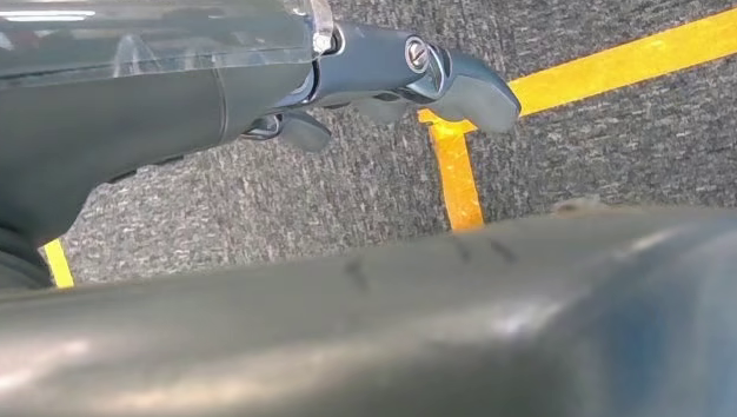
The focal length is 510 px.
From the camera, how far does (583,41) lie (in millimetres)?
533

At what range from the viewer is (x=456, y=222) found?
60.8cm

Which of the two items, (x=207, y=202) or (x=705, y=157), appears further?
(x=207, y=202)

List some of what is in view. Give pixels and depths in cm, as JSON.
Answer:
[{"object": "yellow floor tape", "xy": [641, 72], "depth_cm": 51.7}]

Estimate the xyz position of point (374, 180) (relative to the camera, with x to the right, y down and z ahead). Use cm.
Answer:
(0.9, -3.3, 63.5)

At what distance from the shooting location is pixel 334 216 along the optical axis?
0.661 metres

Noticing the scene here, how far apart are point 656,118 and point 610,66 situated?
0.235 feet

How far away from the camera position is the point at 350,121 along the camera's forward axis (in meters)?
0.636

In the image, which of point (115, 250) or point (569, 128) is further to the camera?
point (115, 250)

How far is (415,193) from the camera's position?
62.0 cm

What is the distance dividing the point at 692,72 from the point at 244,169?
1.754 feet

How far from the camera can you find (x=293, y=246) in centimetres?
68.8

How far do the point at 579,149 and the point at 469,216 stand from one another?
0.469 feet

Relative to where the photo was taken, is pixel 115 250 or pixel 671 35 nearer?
pixel 671 35

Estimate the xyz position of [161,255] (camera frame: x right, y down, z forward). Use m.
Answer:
(-0.307, 0.070, 0.764)

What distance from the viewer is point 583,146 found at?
54.7 cm

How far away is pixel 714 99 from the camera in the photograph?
49.8cm

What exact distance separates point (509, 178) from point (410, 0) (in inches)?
9.07
